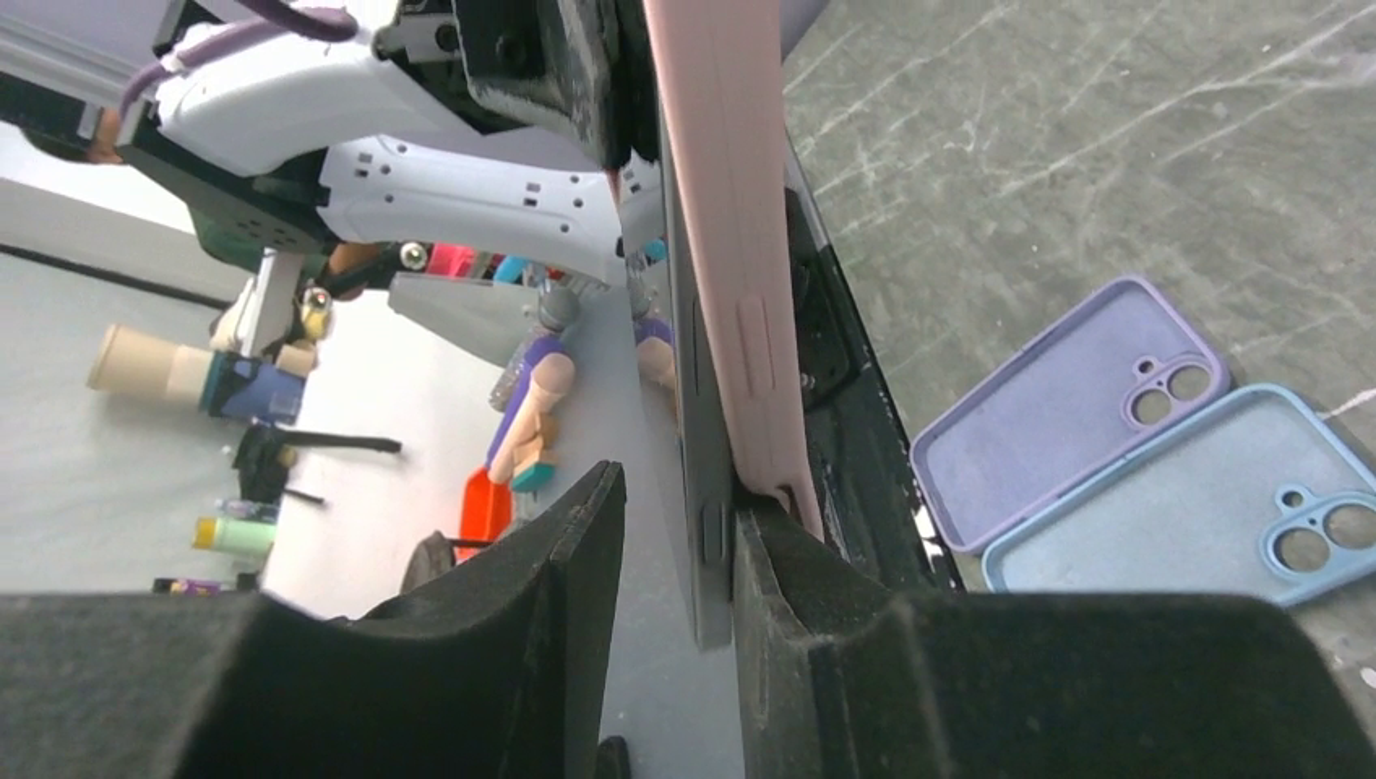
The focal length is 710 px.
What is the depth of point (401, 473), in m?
2.605
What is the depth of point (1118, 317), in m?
0.335
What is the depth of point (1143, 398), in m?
0.317
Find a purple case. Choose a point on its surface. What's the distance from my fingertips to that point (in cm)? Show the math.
Where the fingertips would meet: pixel (673, 475), depth ~ 14.9 cm
Purple case: pixel (1110, 377), depth ~ 33.0 cm
Forward = object depth - fingertip depth = 33.0 - 14.9 = 18.1 cm
Right of the fingertips ~ 19.9 cm
Down from the fingertips ~ -2.3 cm
Distance = sqrt(forward**2 + right**2 + down**2) = sqrt(18.1**2 + 19.9**2 + (-2.3)**2) = 27.0 cm
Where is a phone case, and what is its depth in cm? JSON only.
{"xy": [1248, 482], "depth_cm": 27.5}
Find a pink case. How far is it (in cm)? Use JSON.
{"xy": [719, 72], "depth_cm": 8.2}
